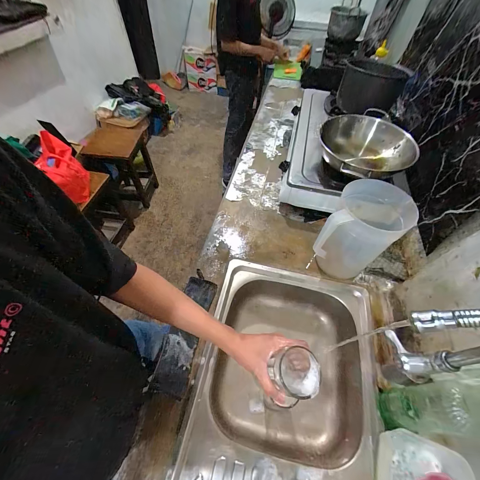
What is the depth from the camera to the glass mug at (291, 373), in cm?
38.9
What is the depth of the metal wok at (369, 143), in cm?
73.4
